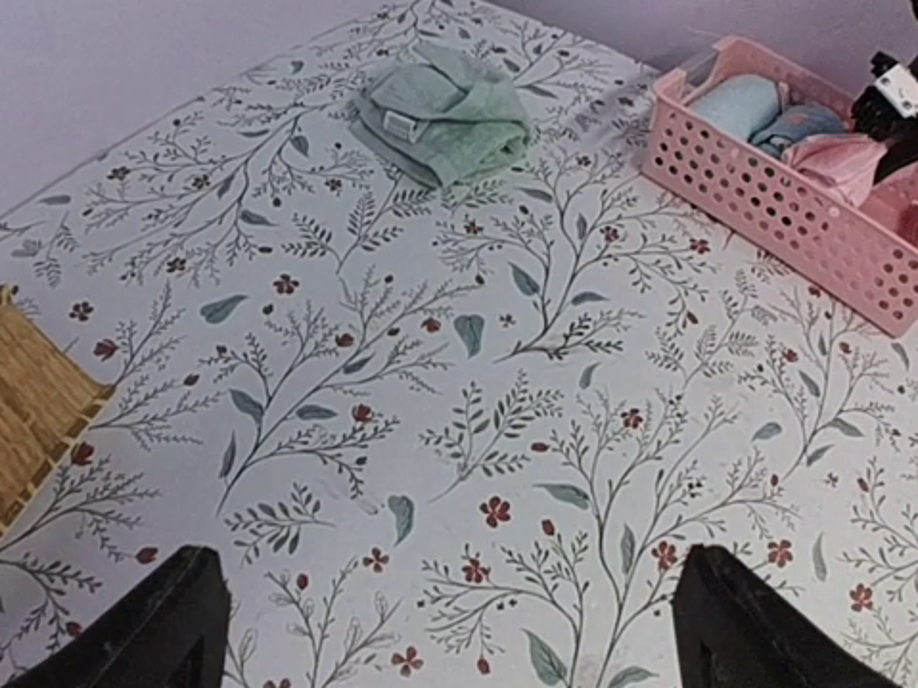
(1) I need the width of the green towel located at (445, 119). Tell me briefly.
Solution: About 13.1 centimetres, judging by the image.
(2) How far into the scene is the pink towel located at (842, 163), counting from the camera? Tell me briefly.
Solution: The camera is 45.0 centimetres from the pink towel located at (842, 163).
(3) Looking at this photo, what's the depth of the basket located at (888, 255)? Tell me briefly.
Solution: Estimated at 41.3 centimetres.
